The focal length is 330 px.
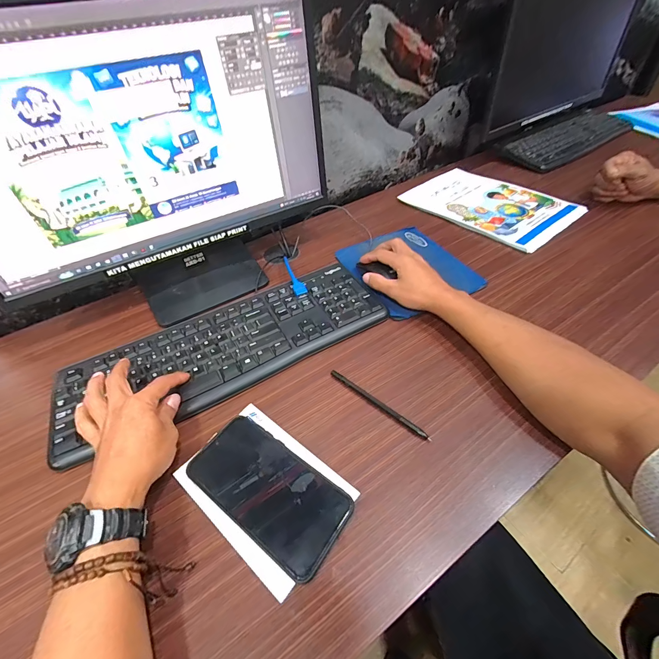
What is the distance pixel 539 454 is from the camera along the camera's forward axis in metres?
0.335

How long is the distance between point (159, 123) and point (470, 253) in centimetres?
52.6

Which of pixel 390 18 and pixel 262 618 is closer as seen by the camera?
pixel 262 618

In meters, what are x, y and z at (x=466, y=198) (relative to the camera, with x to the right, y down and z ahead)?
(0.290, -0.278, 0.700)

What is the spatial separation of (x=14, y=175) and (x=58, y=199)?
0.137ft

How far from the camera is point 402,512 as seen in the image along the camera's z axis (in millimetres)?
307

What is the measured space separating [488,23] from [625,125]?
0.552 meters

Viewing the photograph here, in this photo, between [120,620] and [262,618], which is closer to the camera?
[120,620]

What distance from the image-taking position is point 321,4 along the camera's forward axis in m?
0.531

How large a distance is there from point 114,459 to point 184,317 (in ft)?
0.867

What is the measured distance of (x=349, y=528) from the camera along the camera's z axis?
302mm

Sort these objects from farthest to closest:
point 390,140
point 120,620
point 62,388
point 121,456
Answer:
1. point 390,140
2. point 62,388
3. point 121,456
4. point 120,620

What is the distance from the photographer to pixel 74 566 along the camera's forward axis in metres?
0.233

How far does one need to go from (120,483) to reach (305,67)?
544 millimetres

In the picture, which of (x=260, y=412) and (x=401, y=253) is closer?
(x=260, y=412)

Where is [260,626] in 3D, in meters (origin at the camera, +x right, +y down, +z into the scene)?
(-0.054, 0.233, 0.259)

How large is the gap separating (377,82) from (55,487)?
829 millimetres

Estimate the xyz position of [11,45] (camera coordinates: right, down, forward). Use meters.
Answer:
(-0.308, -0.276, 0.320)

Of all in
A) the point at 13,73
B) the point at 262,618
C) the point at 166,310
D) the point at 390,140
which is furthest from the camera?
the point at 390,140

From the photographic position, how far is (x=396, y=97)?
0.704m

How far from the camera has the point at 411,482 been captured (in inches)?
12.79

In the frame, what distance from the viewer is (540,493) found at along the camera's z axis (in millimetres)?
983

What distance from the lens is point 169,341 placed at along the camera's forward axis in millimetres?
458
